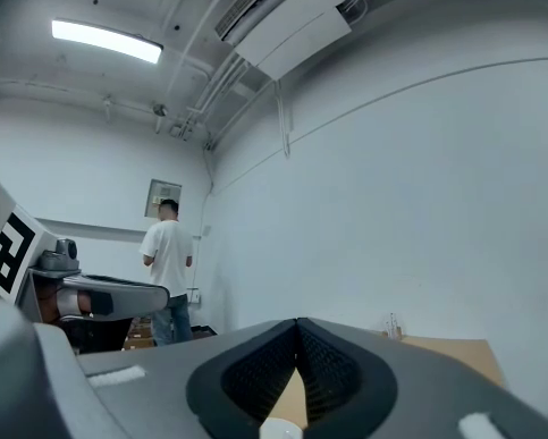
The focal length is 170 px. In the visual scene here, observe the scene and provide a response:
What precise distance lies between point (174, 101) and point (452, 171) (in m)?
2.837

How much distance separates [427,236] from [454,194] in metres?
0.225

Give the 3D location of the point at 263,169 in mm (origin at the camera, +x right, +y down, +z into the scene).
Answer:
(-101, -469, 1608)

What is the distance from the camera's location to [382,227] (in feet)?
2.385

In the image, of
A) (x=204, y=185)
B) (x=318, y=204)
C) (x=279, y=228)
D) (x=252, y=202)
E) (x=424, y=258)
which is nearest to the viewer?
(x=424, y=258)

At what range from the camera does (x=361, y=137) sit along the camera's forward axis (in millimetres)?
896

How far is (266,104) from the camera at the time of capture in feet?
5.997

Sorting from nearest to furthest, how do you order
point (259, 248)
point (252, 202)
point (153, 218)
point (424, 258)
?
1. point (424, 258)
2. point (259, 248)
3. point (252, 202)
4. point (153, 218)

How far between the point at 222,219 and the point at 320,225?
1424 mm

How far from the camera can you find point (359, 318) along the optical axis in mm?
719

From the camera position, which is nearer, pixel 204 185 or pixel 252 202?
pixel 252 202

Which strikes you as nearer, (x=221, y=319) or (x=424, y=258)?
(x=424, y=258)

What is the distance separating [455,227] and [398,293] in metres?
0.386

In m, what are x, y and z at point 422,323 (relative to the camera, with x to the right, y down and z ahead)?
(0.629, 0.445, 0.489)

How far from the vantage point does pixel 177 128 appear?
2262mm

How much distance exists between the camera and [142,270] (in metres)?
1.847

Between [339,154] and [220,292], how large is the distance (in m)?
1.863

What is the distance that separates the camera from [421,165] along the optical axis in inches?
24.46

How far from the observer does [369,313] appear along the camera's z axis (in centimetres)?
68.7

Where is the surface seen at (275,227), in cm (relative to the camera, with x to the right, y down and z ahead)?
(0.8, 6.1, 133.7)

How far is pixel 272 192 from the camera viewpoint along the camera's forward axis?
143.7 cm

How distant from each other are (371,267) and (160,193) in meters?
2.609
